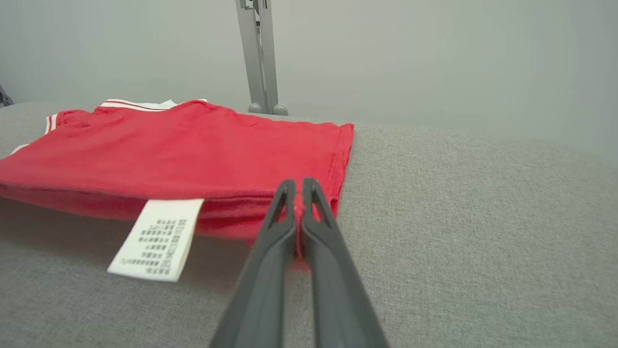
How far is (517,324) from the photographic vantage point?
0.185 metres

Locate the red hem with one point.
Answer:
(244, 216)

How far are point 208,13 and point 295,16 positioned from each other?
0.210 metres

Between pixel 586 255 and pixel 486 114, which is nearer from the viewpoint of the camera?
pixel 586 255

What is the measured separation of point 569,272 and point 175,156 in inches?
14.55

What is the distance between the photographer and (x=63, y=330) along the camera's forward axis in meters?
0.170

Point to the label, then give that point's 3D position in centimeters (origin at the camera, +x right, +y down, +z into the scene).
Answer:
(157,238), at (-5.9, 2.5, 10.5)

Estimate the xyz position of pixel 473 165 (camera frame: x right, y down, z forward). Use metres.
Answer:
(0.181, -0.009, 0.315)

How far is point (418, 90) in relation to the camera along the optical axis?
64.6 cm

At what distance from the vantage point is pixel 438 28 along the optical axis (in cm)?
56.2

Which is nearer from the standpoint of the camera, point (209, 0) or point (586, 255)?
point (586, 255)

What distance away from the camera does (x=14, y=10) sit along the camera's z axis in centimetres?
69.7

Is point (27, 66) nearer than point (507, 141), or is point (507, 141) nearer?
point (507, 141)

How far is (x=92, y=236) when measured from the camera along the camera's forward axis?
225mm

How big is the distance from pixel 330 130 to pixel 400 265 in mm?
198

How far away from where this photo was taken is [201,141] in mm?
327

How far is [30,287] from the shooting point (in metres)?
0.190

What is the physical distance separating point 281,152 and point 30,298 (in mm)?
247

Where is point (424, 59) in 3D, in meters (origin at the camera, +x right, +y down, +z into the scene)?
(0.248, -0.246, 0.602)
